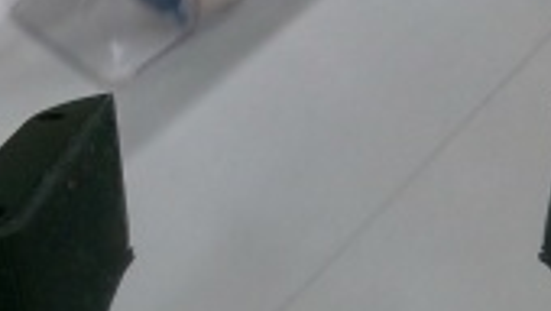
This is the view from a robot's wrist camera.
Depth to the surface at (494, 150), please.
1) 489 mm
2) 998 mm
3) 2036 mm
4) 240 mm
4)
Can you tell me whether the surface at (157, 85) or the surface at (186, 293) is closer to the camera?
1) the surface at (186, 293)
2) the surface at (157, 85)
1)
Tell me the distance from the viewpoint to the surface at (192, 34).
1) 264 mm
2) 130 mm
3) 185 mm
1)
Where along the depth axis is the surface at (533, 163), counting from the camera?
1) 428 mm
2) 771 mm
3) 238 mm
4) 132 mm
3)
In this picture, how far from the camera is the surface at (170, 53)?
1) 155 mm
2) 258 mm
2)
